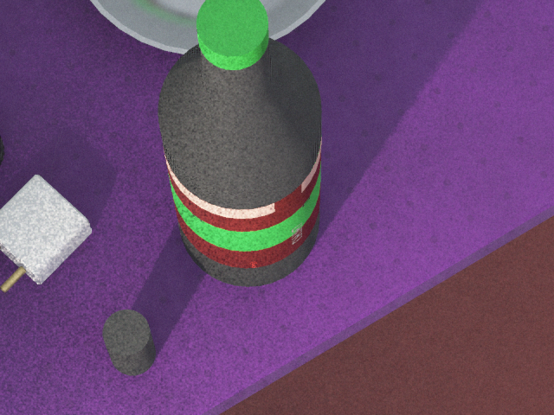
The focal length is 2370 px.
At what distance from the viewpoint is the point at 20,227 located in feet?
4.101

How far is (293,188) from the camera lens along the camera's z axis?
111.9 cm

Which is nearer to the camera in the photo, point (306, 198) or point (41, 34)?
point (306, 198)

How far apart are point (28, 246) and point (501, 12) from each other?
292 mm

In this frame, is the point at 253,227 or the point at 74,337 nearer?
the point at 253,227

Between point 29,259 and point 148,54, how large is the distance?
14.0 cm

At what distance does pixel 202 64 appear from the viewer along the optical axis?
1021mm

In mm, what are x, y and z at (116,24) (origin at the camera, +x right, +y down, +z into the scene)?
(-86, -98, 1276)

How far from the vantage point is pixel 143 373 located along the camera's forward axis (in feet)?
4.115

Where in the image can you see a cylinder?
[129, 342]

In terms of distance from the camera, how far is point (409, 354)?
2018mm

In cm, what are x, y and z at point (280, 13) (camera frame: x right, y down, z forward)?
(0.2, -10.6, 129.3)

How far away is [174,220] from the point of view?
1.277 meters

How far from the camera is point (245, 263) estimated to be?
121.8 centimetres

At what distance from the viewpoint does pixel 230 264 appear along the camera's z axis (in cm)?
122.4

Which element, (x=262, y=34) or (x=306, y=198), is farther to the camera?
(x=306, y=198)

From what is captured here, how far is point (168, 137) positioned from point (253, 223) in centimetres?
7.9

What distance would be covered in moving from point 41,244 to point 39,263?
0.010 meters
